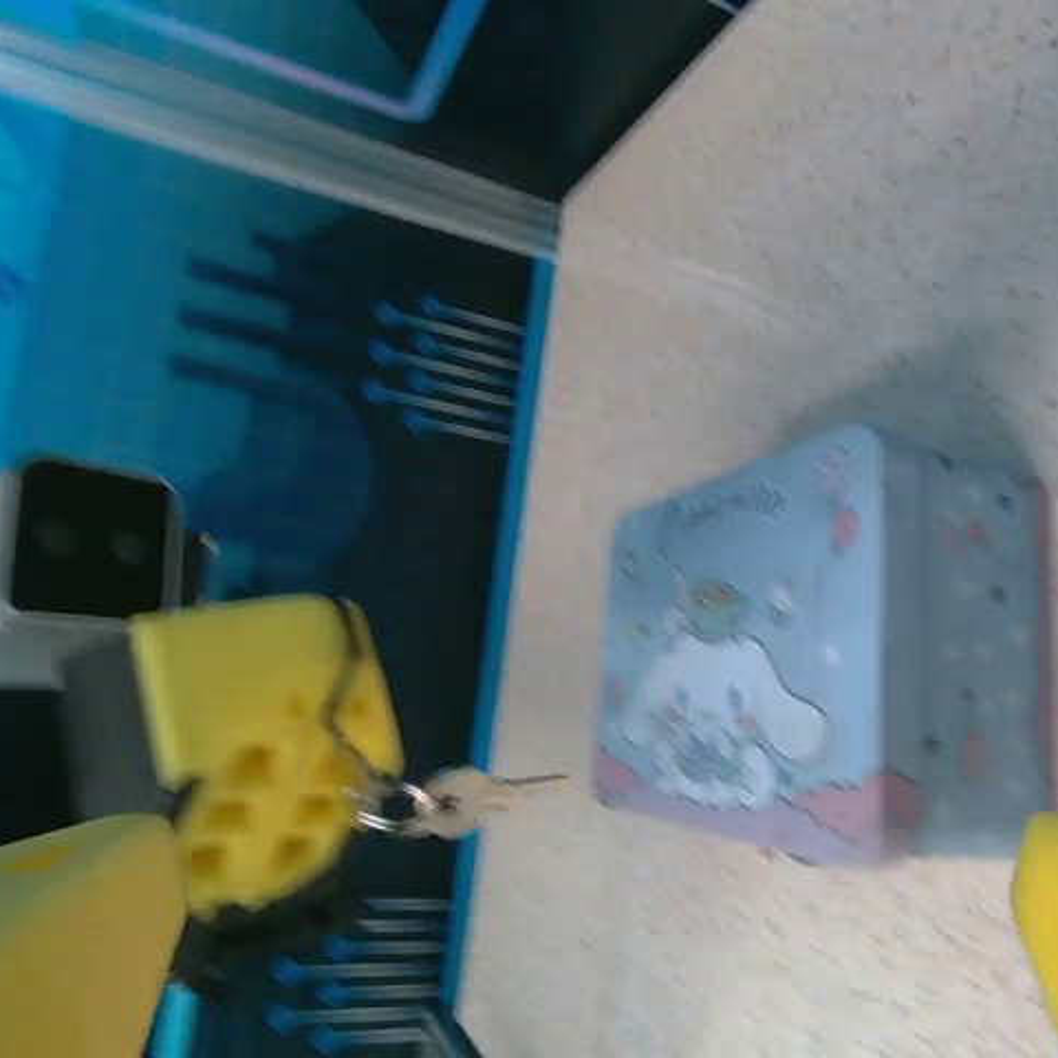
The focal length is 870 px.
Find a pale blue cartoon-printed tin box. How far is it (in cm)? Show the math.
Pixel: (827, 666)
Edges: (823, 437), (823, 860)
Apparent span = 860 - 437 = 423 px
Actual span ~ 12.6 cm
Distance from the camera = focal length * actual span / apparent span = 870 * 12.6 / 423 = 25.9 cm
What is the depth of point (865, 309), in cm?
38.0
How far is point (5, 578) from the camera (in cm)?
20.1
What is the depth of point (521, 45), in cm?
61.8
